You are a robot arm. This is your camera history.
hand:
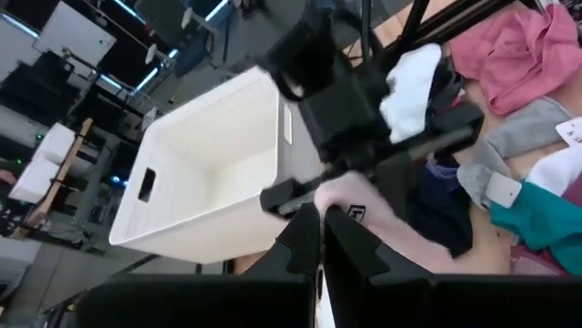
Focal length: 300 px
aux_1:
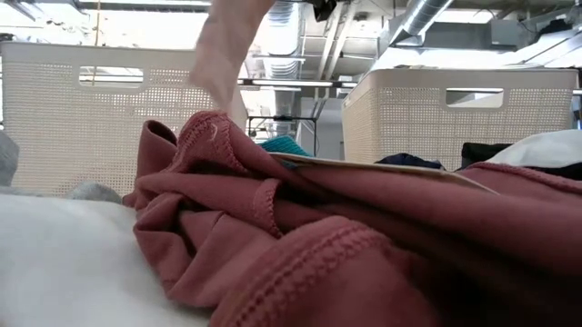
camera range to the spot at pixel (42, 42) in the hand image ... 12 feet.
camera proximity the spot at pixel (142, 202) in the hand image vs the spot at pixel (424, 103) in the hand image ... The spot at pixel (424, 103) in the hand image.
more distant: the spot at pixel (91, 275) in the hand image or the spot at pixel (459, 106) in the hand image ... The spot at pixel (91, 275) in the hand image.
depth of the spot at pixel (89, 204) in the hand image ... 10 feet.
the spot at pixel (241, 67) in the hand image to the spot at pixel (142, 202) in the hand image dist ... 8 feet.
